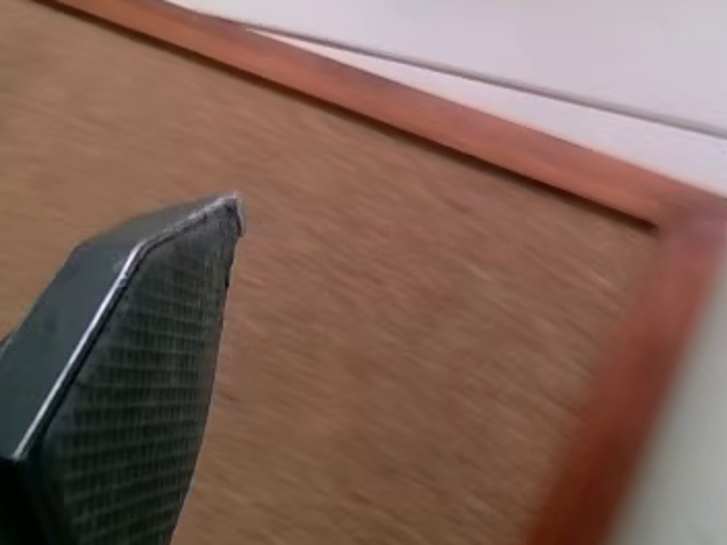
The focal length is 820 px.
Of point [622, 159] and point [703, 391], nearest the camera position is point [703, 391].
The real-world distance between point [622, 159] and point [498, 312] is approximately 62 mm.
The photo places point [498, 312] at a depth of 215 mm.
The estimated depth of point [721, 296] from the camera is 203 mm.
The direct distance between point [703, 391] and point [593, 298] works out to 37 mm.
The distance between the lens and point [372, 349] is 216 mm.
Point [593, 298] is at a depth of 213 mm.
